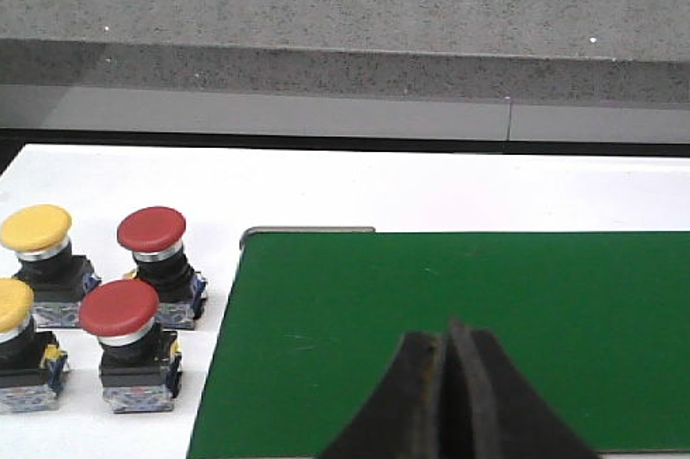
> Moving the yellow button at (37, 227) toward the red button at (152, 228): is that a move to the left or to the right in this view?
right
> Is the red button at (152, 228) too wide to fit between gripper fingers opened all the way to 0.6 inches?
yes
